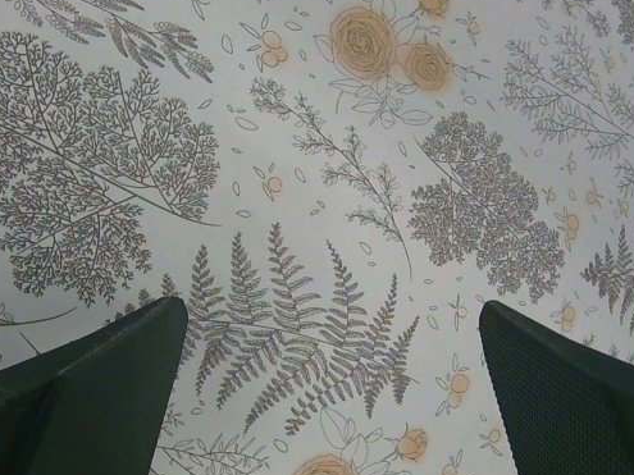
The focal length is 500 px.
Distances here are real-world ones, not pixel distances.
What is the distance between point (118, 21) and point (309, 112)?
0.095 metres

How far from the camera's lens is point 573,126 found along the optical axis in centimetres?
32.5

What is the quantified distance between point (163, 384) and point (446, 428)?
199 millimetres

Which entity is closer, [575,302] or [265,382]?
[265,382]

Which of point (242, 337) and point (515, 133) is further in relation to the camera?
point (515, 133)

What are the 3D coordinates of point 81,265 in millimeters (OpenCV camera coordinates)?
(-100, 12, 216)

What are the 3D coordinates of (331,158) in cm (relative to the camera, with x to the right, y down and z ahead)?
(0.8, -4.1, 26.1)

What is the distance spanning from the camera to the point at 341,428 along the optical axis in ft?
0.846

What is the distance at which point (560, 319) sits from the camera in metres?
0.316

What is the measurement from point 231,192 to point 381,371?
0.403ft

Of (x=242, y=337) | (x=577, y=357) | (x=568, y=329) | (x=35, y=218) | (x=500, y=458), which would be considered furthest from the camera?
(x=568, y=329)

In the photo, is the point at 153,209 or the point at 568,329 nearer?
the point at 153,209

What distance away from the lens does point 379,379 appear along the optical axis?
26.7 centimetres

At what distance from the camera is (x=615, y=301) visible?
0.335 metres

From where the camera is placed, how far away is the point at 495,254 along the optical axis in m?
0.298

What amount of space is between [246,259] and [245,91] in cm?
8.1

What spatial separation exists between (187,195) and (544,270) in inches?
8.75

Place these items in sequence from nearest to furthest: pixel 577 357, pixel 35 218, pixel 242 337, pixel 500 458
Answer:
pixel 577 357, pixel 35 218, pixel 242 337, pixel 500 458

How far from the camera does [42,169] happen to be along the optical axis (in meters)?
0.213

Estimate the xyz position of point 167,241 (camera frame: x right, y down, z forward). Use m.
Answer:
(-0.068, 0.002, 0.230)

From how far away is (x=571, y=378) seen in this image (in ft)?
0.296

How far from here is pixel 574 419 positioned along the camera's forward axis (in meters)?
0.089

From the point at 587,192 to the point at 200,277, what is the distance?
25.6 cm
